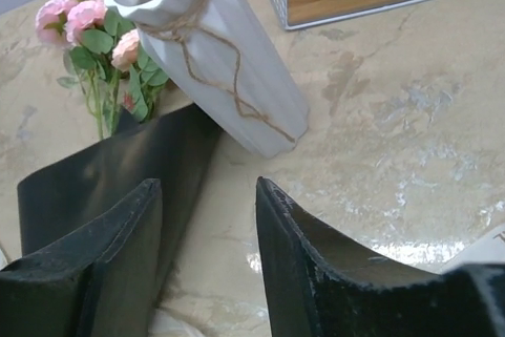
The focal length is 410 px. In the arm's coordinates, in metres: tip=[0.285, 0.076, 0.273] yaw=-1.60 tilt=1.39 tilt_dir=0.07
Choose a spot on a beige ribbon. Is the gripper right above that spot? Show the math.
Beige ribbon: pixel (175, 30)
Spot straight below the gripper: (344, 283)
Gap right in the picture ~ -0.043 m
Gap up in the picture ~ 0.122 m
Picture right, in the arm's axes = (cos(yaw), sin(yaw)) = (cos(-1.60), sin(-1.60)) = (-0.029, -1.000)
Picture up, in the arm's axes = (-sin(yaw), cos(yaw)) = (1.000, -0.029)
Move = gap right * picture right + gap up * picture up = -0.043 * (-0.029, -1.000) + 0.122 * (1.000, -0.029) = (0.123, 0.039) m
New position = tip + move = (0.285, 0.076) + (0.123, 0.039) = (0.408, 0.115) m
Distance to move = sqrt(0.123**2 + 0.039**2) = 0.129 m
Lined up (within 0.02 m)? 0.129 >= 0.02, so no
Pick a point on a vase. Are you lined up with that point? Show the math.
Vase: pixel (201, 30)
Spot straight below the gripper: (344, 283)
Gap right in the picture ~ -0.030 m
Gap up in the picture ~ 0.124 m
Picture right, in the arm's axes = (cos(yaw), sin(yaw)) = (cos(-1.60), sin(-1.60)) = (-0.029, -1.000)
Picture up, in the arm's axes = (-sin(yaw), cos(yaw)) = (1.000, -0.029)
Move = gap right * picture right + gap up * picture up = -0.030 * (-0.029, -1.000) + 0.124 * (1.000, -0.029) = (0.125, 0.026) m
New position = tip + move = (0.285, 0.076) + (0.125, 0.026) = (0.410, 0.102) m
Distance to move = sqrt(0.125**2 + 0.026**2) = 0.128 m
Lined up (within 0.02 m)? 0.128 >= 0.02, so no
